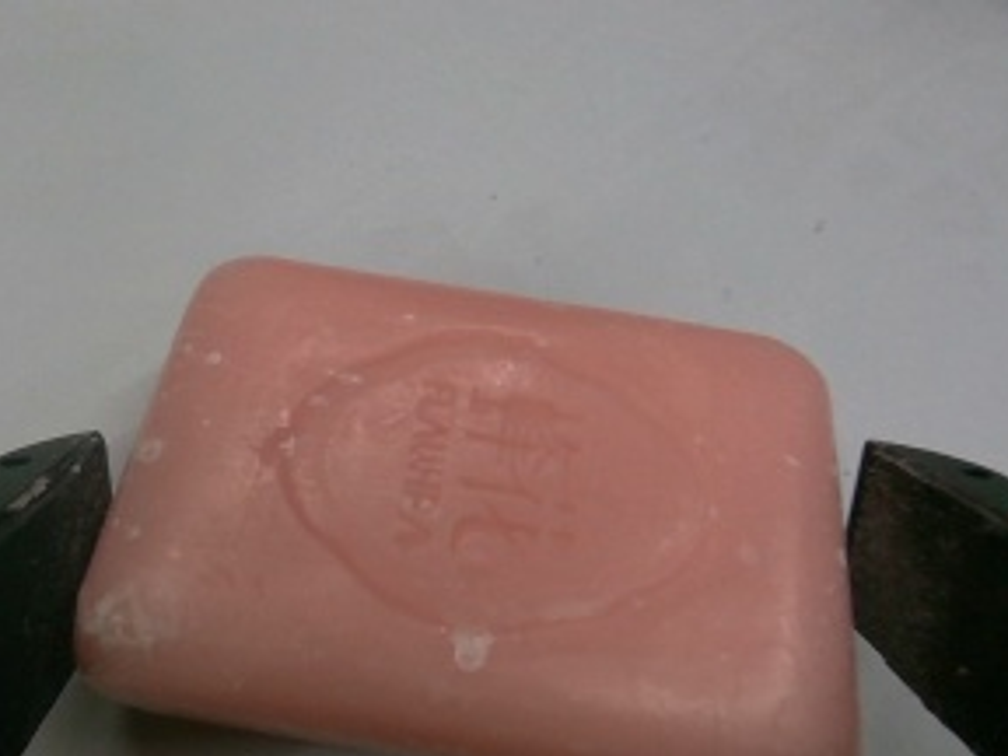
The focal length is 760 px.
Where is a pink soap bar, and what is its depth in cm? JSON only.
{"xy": [467, 554], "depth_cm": 7.5}
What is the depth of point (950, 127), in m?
0.15
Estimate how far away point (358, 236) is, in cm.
12.9
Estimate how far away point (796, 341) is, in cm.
12.3
